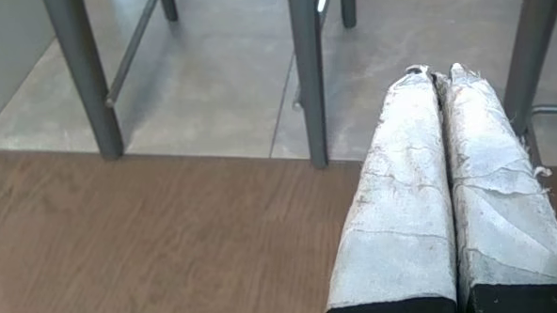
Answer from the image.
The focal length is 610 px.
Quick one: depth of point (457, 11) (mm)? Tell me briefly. The distance between the lens and point (457, 11) is 1300 mm.
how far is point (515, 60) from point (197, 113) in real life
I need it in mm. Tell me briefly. The estimated distance from point (515, 60) to point (197, 113) is 594 mm.
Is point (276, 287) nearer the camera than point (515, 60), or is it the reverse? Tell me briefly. Of point (515, 60) and point (276, 287), the one nearer the lens is point (515, 60).
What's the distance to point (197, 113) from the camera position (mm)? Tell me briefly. The distance between the lens and point (197, 113) is 1141 mm.
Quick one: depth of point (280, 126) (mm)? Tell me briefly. In this image, the depth of point (280, 126) is roughly 1096 mm.
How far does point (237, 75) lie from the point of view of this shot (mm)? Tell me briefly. In this image, the depth of point (237, 75) is roughly 1211 mm.
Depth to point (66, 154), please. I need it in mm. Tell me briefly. Along the camera's viewing axis, point (66, 154) is 1097 mm out.
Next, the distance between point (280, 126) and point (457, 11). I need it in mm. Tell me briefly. In the real scene, point (280, 126) and point (457, 11) are separated by 515 mm, point to point.
